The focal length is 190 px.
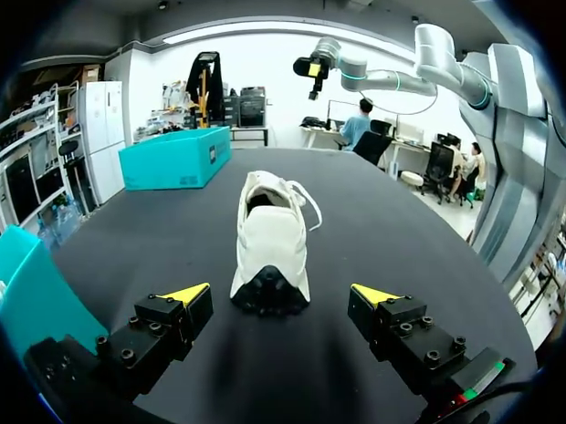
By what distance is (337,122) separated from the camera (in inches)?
110.08

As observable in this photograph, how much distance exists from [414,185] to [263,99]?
2.401 metres

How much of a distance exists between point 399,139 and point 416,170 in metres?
1.020

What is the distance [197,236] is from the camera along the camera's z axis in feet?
1.016

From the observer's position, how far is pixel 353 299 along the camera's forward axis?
0.320 ft

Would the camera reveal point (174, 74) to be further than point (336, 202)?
Yes

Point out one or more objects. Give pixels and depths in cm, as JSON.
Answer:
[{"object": "shoe", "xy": [269, 242], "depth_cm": 15.7}]

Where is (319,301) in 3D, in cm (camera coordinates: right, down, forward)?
(4.4, 10.6, 21.0)

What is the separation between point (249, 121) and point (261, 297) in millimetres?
2836

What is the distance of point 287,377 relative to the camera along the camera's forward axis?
12.8cm

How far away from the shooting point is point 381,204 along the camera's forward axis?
454 millimetres

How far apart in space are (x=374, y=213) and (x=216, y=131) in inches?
21.18

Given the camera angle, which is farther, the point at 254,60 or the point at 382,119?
the point at 382,119

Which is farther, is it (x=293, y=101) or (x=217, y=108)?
(x=293, y=101)

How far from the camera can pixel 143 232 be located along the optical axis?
30.5 centimetres

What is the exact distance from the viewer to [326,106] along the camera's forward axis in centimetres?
280.8

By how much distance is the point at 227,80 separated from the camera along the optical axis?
2.526 metres

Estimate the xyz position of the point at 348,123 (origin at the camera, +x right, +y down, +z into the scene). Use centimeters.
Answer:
(81.3, -110.4, 213.1)
